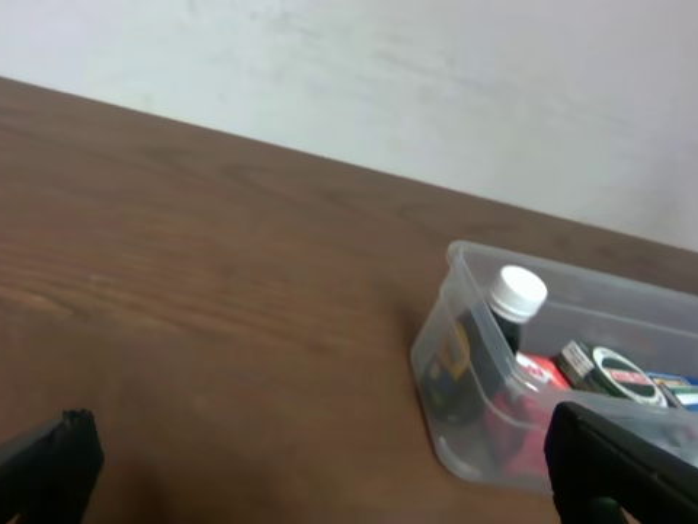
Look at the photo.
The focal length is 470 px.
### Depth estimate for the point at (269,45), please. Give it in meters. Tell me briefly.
Approximately 0.534 m.

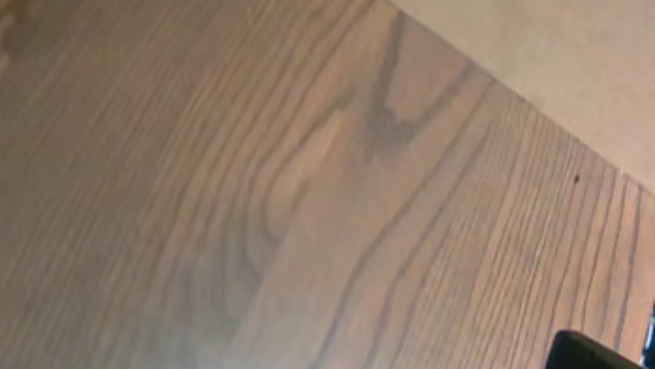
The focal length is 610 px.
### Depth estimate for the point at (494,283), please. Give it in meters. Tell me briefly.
Approximately 0.420 m.

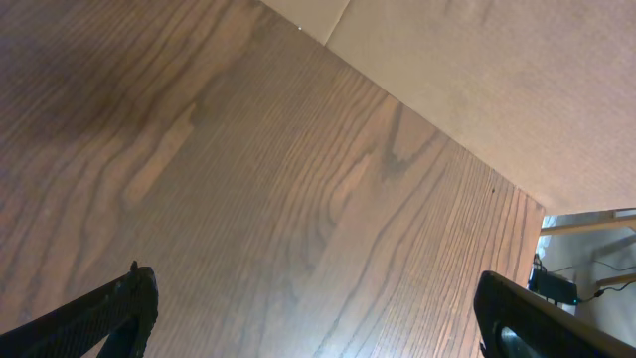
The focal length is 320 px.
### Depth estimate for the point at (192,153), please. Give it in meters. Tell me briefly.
Approximately 0.322 m.

